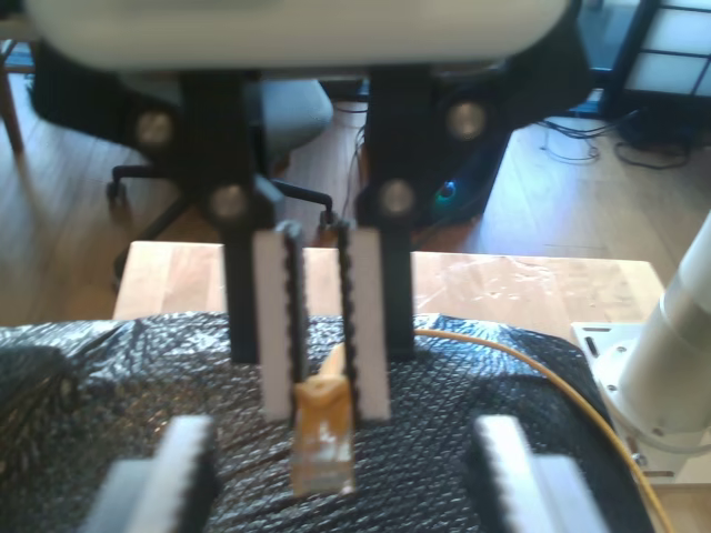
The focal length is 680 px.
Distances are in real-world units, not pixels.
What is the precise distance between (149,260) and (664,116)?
2318mm

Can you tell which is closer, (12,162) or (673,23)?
(12,162)

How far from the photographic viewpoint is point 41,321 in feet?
5.086

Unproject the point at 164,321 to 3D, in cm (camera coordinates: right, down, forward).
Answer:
(-15.9, 4.1, 56.4)

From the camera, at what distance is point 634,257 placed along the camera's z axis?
2.009 meters

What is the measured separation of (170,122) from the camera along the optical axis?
0.127m

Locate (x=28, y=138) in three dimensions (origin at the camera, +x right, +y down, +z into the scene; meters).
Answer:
(-0.964, -0.391, 2.005)

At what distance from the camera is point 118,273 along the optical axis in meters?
1.633

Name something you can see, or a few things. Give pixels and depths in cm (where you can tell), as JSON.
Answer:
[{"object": "office chair", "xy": [278, 123], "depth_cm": 140.0}, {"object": "plug", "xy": [323, 445]}]

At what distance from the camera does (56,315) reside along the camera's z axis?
156.7cm

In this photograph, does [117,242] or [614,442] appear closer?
[614,442]

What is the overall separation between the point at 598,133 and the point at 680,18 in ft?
1.464

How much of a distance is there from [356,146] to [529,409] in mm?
1744

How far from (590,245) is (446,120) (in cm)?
201.5

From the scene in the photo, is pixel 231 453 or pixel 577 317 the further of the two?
pixel 577 317

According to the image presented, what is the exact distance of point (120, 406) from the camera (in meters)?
0.497

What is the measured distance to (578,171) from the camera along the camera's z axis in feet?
7.499

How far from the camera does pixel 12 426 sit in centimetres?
47.3
